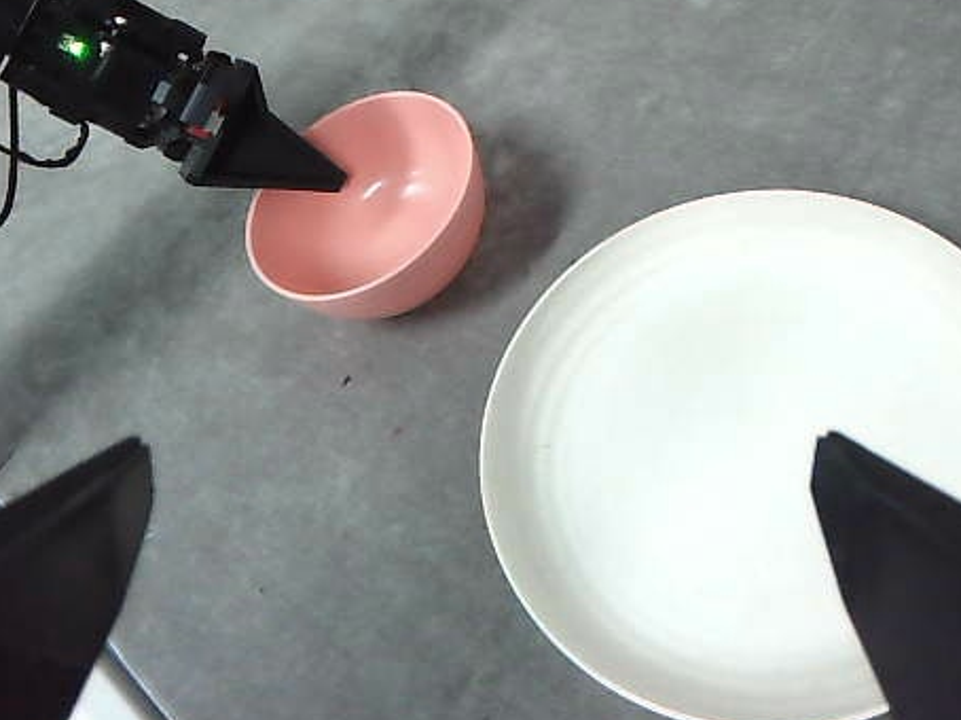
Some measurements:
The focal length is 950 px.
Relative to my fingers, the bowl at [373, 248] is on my left.
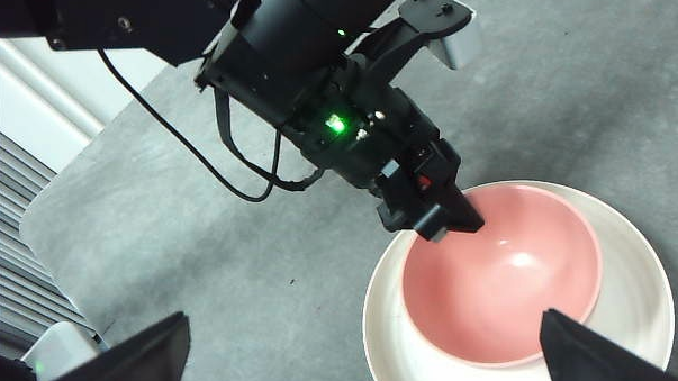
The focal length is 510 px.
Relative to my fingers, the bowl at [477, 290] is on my right.
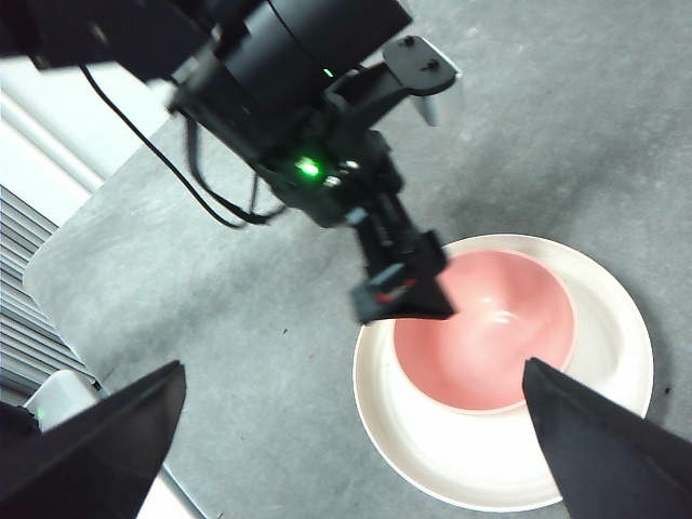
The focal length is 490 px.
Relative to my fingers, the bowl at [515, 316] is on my right.
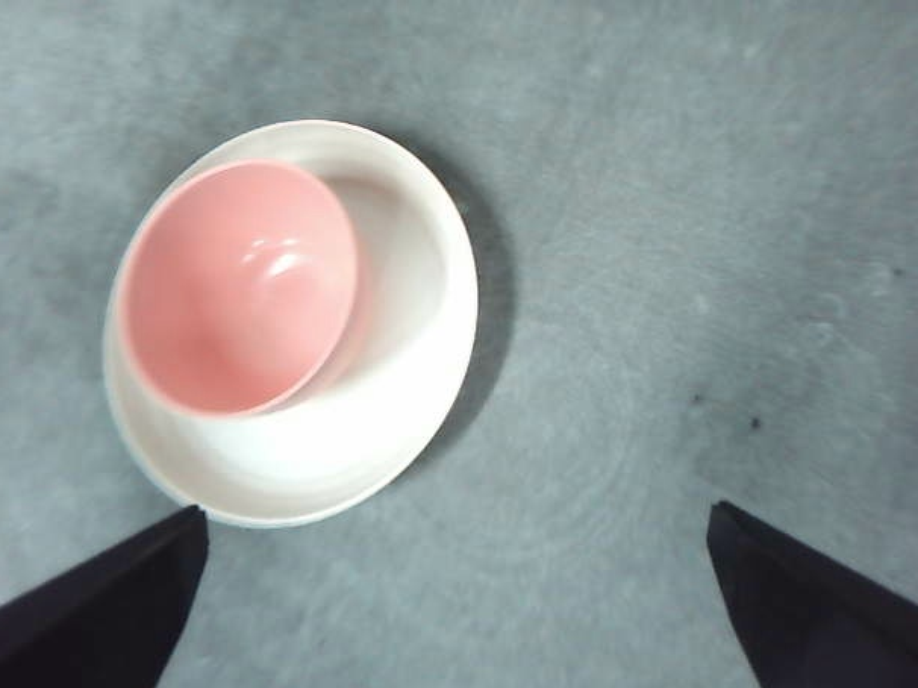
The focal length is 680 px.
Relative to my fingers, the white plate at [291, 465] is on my left.
